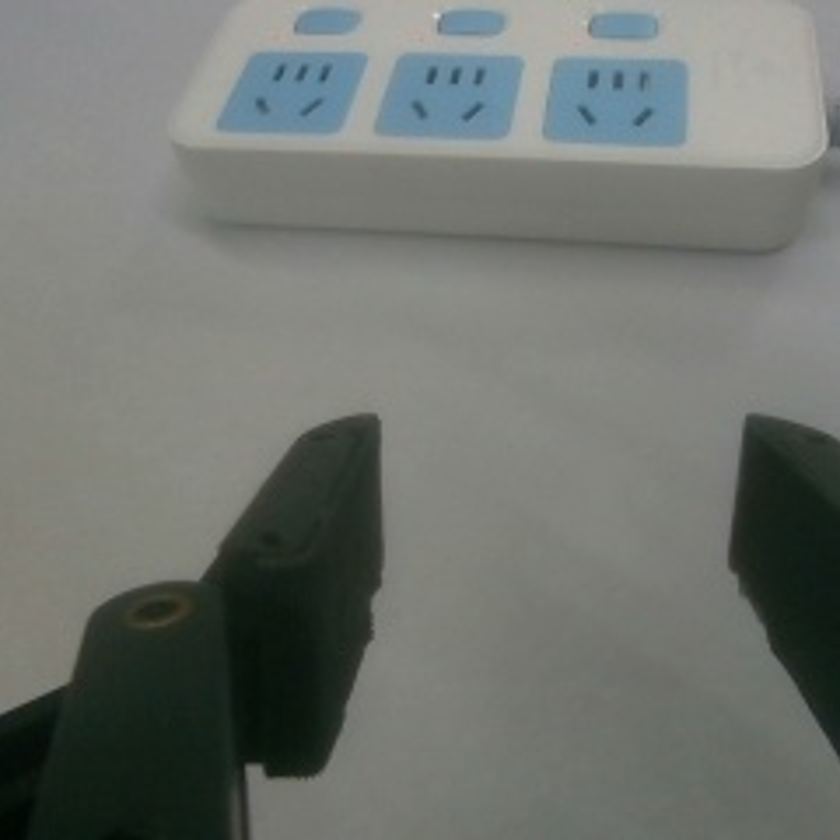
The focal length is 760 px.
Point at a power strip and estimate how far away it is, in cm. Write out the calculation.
Position in the image: (505, 120)
Opposite edges: (173, 126), (824, 126)
Size in the image = 824 - 173 = 651 px
Actual size: about 16.3 cm
Distance = focal length * actual size / size in the image = 760 * 16.3 / 651 = 19.0 cm
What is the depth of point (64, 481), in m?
0.178
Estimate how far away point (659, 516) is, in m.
0.165
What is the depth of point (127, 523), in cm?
17.1
